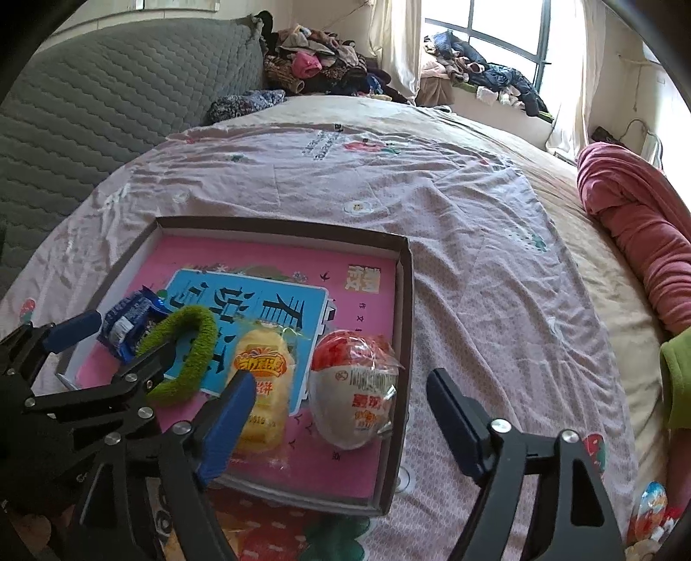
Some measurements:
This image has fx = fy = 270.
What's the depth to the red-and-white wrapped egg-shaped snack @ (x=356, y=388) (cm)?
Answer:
About 13.0cm.
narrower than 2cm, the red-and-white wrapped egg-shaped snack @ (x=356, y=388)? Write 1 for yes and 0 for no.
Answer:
0
